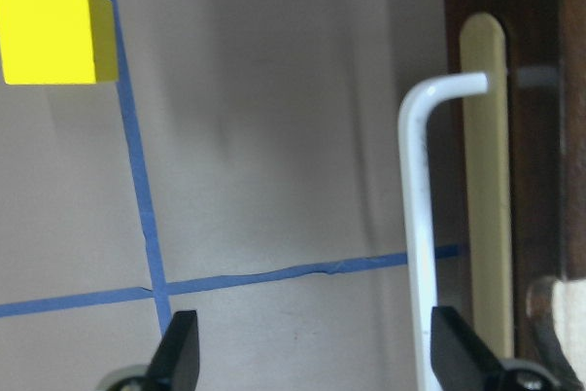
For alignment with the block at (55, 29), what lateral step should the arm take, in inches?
Left 5.3 inches.
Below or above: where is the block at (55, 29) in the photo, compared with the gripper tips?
Above.
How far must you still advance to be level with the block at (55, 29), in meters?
About 0.098 meters.
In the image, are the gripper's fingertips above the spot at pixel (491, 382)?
Yes.
